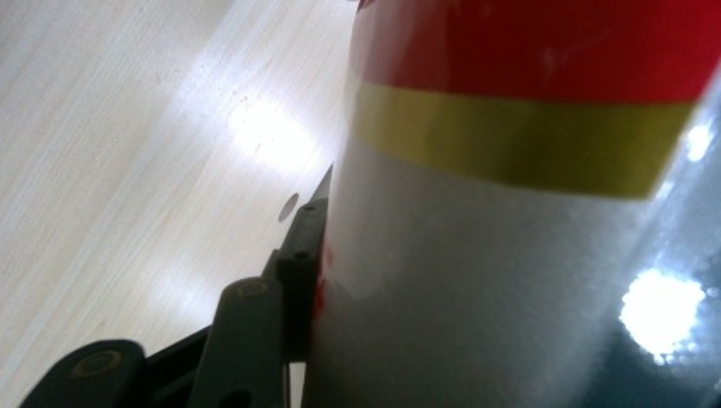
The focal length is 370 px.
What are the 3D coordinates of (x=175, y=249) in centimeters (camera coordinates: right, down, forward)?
(-16.1, 4.0, 32.4)

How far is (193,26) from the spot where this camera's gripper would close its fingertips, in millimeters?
171

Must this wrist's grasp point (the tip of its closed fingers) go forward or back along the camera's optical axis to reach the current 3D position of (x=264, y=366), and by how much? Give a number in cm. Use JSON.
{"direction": "back", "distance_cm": 5.5}

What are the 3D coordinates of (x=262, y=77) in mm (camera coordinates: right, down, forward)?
(-78, -102, 298)

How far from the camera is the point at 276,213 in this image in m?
0.528

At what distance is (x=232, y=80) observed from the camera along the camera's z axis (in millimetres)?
264

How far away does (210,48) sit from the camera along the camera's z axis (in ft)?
0.737

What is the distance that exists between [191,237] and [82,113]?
0.183 metres

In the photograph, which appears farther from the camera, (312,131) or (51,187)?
(312,131)

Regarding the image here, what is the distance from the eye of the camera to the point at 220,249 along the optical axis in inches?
16.39

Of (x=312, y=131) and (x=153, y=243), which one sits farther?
(x=312, y=131)

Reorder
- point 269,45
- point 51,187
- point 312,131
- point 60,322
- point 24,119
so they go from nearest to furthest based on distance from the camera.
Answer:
point 24,119 → point 51,187 → point 60,322 → point 269,45 → point 312,131

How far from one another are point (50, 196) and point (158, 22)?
10.1 cm

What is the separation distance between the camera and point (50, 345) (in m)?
0.240

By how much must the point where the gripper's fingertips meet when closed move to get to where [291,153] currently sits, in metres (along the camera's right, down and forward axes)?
(-0.092, -0.068, 0.340)

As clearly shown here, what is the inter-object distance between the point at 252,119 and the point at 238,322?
0.283m

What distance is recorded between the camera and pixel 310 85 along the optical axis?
389 millimetres

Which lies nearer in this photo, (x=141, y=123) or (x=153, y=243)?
(x=141, y=123)

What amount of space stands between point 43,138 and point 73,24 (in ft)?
0.169

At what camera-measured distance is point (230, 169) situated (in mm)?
333

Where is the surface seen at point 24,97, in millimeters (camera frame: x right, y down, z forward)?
(-133, -42, 146)

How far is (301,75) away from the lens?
0.361 meters

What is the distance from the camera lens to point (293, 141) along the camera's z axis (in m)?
0.435

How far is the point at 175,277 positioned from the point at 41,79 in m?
0.245

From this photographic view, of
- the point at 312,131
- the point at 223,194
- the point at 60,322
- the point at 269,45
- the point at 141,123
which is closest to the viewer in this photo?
the point at 141,123

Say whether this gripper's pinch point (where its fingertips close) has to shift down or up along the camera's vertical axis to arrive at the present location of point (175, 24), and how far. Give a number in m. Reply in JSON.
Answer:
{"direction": "up", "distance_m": 0.100}

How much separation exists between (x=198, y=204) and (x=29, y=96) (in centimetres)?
17.4
